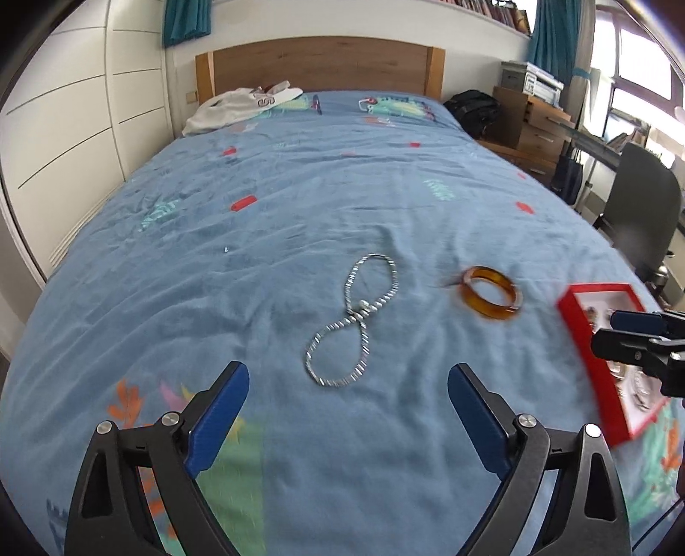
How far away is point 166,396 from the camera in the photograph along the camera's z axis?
176 millimetres

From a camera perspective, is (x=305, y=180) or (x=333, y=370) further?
(x=305, y=180)

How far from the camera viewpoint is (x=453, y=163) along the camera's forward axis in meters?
0.587

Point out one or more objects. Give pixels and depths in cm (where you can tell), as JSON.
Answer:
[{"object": "silver necklace", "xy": [353, 319]}, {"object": "bed", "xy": [180, 240], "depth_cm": 31.7}]

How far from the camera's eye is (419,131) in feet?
2.763

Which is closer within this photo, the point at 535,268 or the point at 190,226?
the point at 535,268

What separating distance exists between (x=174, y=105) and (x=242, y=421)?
201.8 centimetres

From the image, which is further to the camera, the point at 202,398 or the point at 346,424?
the point at 346,424

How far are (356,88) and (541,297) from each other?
159.9 centimetres

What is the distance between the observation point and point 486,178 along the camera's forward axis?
54.2 cm

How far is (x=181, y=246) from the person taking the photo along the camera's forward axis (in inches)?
12.07

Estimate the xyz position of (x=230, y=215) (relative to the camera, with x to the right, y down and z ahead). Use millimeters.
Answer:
(-176, -114, 358)

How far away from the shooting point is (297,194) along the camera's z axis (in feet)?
1.322

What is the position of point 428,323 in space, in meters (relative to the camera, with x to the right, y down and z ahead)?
(0.077, 0.031, 0.238)

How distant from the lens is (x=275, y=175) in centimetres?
46.0

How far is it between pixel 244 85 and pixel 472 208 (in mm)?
1580

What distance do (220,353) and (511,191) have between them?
0.657 metres

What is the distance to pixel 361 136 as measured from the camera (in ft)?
2.310
